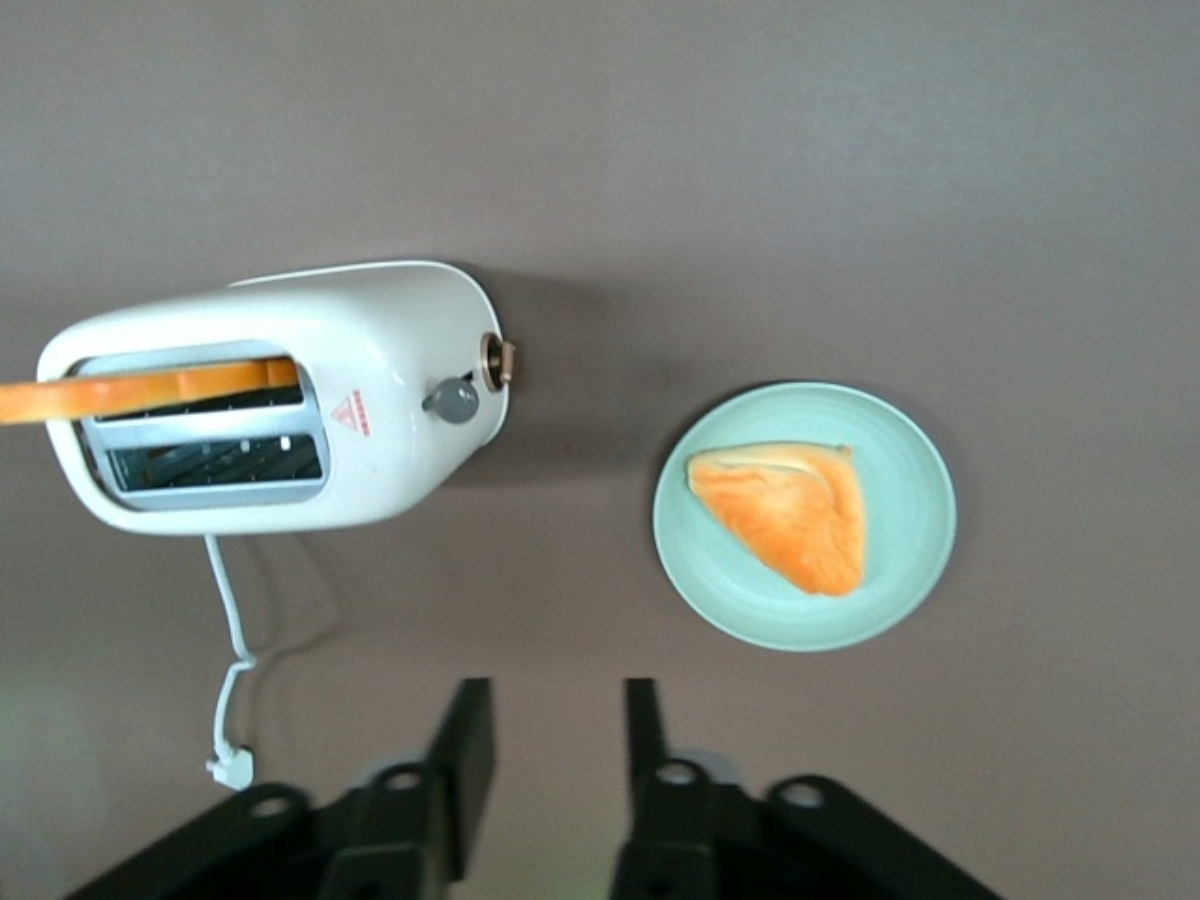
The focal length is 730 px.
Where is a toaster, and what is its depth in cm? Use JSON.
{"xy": [383, 359], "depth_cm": 35.7}
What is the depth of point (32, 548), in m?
0.630
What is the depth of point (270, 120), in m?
0.483
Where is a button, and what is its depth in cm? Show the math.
Position in the image: (449, 396)
Endpoints: (437, 385), (470, 418)
Span in pixels = √((470 - 437)² + (418 - 385)²) = 47 px
Actual span ≈ 2.4 cm
Depth = focal length × actual span / span in pixels = 730 × 2.4 / 47 = 37.3 cm
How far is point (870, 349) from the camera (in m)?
0.471
